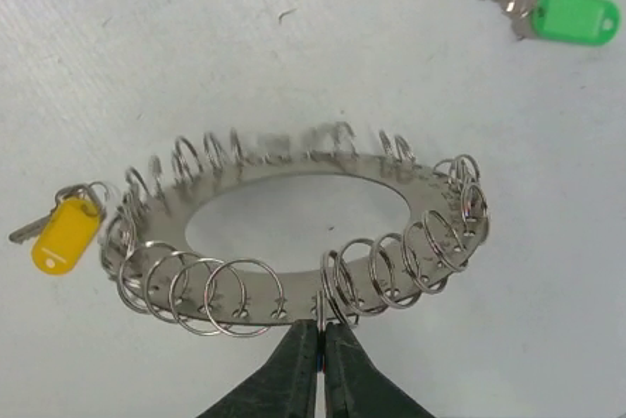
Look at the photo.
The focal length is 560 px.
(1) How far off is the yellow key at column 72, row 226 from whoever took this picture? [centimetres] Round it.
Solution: ~29 cm
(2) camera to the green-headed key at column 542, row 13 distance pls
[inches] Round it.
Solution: ~11 in
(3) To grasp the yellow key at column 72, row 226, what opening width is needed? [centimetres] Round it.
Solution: ~2 cm
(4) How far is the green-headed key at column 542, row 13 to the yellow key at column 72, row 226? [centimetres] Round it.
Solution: ~27 cm
